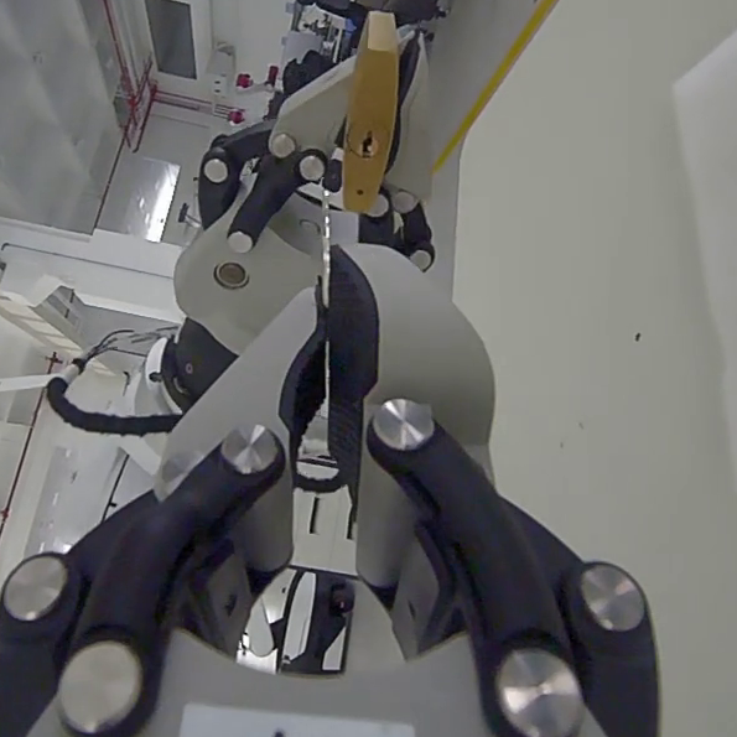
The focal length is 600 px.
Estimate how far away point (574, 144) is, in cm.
39.7
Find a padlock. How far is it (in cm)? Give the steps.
Location: (373, 115)
Opposite edges: (360, 213), (384, 13)
Span in pixels = √((384 - 360)² + (213 - 13)²) = 201 px
True span ≈ 5.4 cm
Distance from the camera = focal length × true span / span in pixels = 600 × 5.4 / 201 = 16.1 cm
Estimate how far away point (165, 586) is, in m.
0.070
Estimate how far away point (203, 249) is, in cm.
20.7
